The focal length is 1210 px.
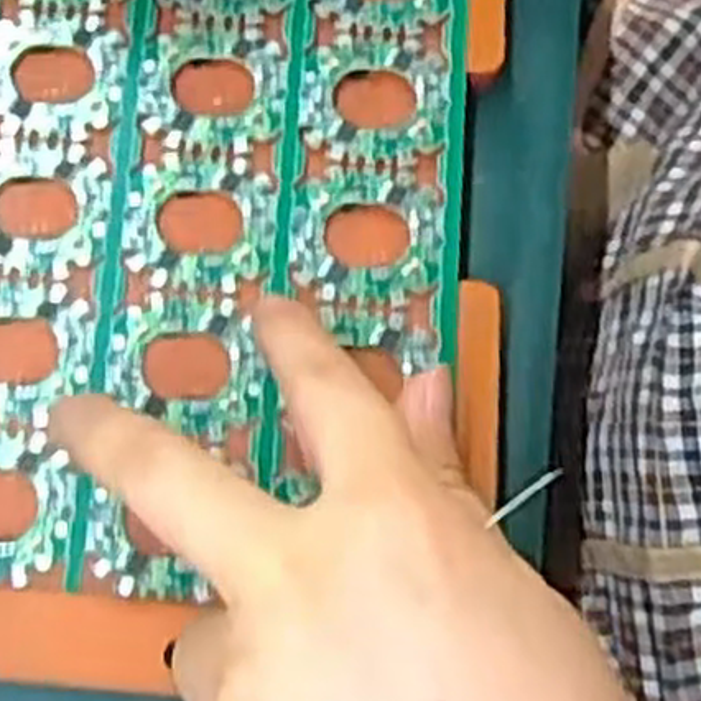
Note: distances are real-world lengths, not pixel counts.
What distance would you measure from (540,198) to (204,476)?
125 millimetres

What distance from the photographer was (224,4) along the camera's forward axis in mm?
291

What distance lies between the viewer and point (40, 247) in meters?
0.28

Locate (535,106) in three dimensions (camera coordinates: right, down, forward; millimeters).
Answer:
(47, -63, 309)

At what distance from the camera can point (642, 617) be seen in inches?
13.56

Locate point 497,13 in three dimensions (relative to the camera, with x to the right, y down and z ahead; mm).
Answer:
(37, -84, 299)

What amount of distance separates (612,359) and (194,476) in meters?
0.18

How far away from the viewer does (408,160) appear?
0.29m

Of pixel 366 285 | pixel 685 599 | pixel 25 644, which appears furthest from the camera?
pixel 685 599

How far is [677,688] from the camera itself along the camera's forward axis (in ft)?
1.11

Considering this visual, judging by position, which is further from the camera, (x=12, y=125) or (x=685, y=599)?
(x=685, y=599)

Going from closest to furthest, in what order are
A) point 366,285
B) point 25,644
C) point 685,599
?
point 25,644 → point 366,285 → point 685,599

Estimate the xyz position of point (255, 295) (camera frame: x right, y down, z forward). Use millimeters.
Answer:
(-22, -13, 279)

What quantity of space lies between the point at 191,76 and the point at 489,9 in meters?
0.08

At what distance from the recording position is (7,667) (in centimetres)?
25.5

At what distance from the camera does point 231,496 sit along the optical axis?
220 millimetres

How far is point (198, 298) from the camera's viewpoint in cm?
27.8

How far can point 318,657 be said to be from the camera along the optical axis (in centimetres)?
20.0

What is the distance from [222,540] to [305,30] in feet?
0.45

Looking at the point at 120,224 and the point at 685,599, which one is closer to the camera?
the point at 120,224

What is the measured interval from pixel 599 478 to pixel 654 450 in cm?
2.9

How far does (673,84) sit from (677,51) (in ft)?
0.04

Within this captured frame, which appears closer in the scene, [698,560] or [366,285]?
[366,285]
